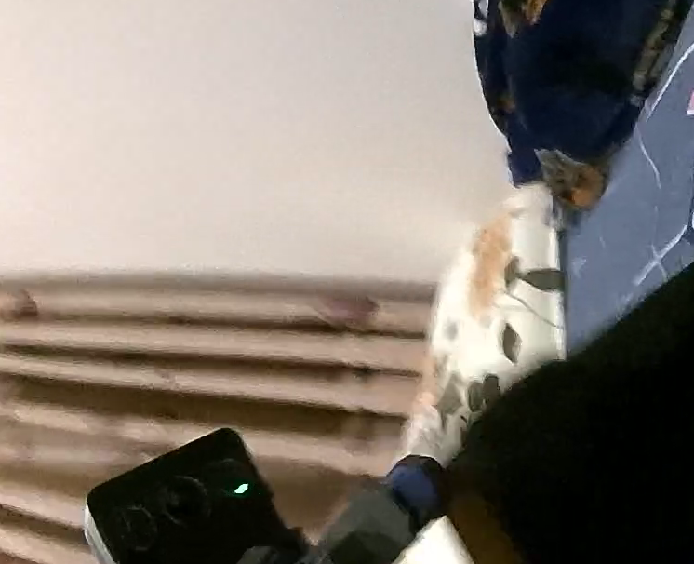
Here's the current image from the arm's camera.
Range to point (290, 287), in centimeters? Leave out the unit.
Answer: 131.4
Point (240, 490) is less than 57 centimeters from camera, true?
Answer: Yes.
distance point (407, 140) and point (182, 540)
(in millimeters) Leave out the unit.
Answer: 733
